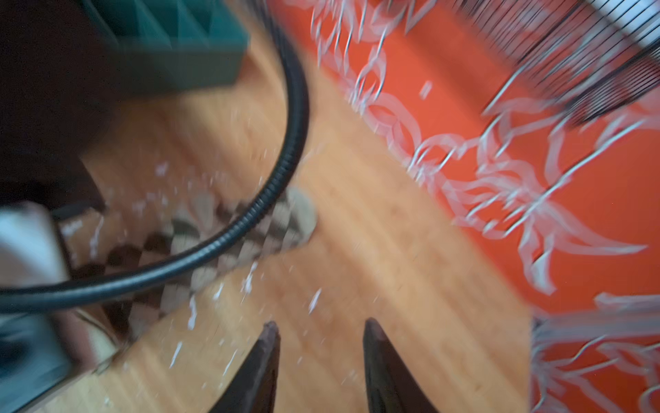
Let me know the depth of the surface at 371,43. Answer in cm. 56.5 centimetres
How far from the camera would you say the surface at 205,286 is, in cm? 25.7 centimetres
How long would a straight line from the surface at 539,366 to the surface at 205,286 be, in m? 0.706 metres
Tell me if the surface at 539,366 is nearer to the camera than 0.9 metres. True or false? true
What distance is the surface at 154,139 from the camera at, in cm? 31.3 centimetres
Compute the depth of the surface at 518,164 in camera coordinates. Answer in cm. 47.5 centimetres
